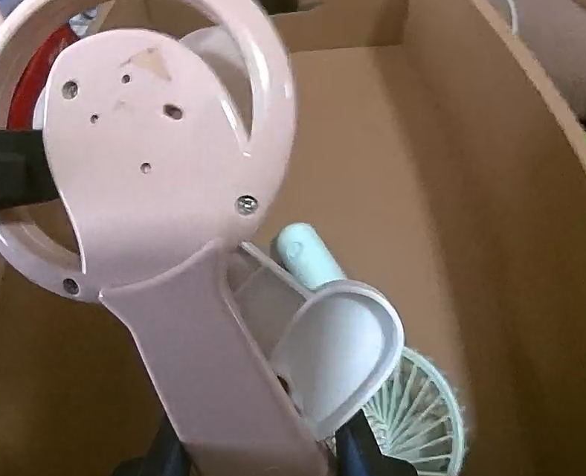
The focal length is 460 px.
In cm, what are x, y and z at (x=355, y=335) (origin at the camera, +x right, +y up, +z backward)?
(1.4, -2.2, -10.0)

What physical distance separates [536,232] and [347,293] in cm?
14.3

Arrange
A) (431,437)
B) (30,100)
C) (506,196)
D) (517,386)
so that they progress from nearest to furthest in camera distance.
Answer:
(431,437), (517,386), (506,196), (30,100)

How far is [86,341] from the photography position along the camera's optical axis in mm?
192

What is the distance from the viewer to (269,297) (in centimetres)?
9.9

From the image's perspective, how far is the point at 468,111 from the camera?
26.7 centimetres

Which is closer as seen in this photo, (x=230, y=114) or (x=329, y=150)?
(x=230, y=114)

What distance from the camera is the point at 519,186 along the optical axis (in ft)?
0.694

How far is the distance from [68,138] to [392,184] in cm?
22.9

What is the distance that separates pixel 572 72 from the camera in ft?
1.283

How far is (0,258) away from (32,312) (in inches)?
0.99

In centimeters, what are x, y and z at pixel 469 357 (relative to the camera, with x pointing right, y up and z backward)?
(9.3, -5.9, -21.9)

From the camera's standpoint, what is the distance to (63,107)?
86mm

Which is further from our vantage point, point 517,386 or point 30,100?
point 30,100

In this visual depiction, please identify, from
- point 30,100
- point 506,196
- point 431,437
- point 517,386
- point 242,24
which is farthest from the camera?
point 30,100

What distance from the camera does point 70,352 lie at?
0.176 meters

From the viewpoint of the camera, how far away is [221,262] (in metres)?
0.091

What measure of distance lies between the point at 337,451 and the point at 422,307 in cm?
15.2

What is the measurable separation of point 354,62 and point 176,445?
345 millimetres

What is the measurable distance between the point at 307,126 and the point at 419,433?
0.231 meters

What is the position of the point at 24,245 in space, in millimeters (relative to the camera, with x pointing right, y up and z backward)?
(-65, 0, -98)

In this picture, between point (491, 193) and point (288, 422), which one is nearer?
point (288, 422)

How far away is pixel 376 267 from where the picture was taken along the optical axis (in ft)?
0.837
